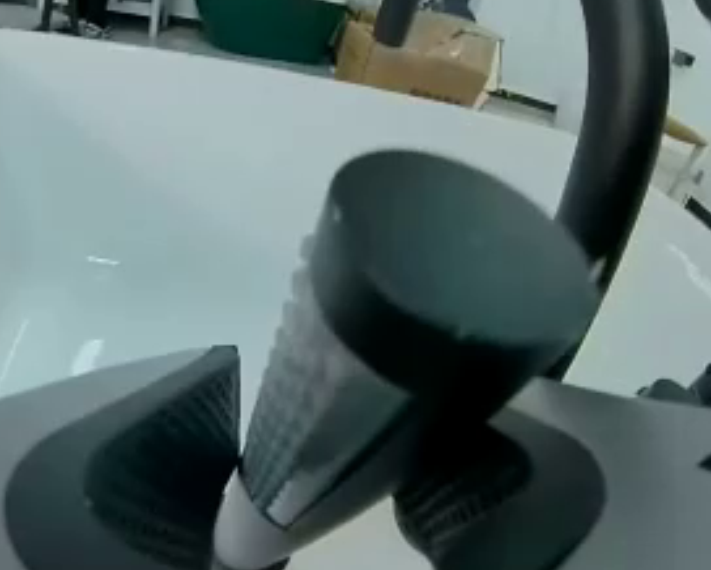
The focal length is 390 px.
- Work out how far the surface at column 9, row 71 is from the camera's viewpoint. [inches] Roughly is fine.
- I'd estimate 19 in.
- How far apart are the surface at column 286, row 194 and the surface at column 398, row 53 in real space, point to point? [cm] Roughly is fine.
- That's roughly 167 cm.
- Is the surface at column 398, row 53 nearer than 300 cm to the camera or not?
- yep
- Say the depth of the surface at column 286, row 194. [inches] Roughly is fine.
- It's about 28 in away.
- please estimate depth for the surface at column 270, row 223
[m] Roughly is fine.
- Depth: 0.74 m.
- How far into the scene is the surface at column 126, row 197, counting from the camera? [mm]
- Looks like 661 mm.
